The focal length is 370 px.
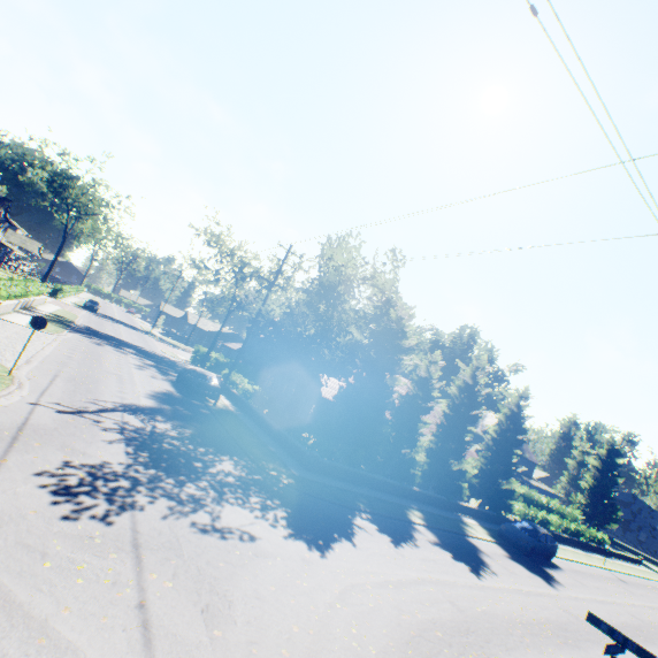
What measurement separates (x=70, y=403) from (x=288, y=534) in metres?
9.20

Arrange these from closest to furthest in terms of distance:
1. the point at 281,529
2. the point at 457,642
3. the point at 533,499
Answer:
the point at 457,642 → the point at 281,529 → the point at 533,499

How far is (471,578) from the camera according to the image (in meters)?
13.7

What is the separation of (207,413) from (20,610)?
17.1 metres

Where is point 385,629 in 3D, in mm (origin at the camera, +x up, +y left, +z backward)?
(-6626, -1253, -7992)

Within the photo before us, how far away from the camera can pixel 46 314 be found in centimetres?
3130

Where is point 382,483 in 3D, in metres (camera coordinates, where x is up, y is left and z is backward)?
(-8.97, -3.09, -21.04)

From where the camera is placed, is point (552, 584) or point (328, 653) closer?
point (328, 653)

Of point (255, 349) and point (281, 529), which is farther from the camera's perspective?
point (255, 349)

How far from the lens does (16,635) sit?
4.52 m

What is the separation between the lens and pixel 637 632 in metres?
16.2

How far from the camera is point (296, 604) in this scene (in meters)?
7.50

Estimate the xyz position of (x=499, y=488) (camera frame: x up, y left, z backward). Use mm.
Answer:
(-12764, -13583, -28973)

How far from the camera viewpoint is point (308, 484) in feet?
52.3

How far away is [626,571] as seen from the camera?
3310 centimetres

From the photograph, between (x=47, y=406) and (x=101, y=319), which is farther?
(x=101, y=319)

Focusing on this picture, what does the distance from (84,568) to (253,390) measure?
23.8 m

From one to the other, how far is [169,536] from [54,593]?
274 cm

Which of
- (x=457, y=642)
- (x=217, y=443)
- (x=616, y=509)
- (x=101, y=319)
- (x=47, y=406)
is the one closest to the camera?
(x=457, y=642)

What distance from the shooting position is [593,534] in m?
37.5

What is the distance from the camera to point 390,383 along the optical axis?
22.4 m

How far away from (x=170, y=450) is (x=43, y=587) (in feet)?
25.7

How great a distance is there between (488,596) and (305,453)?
975 cm
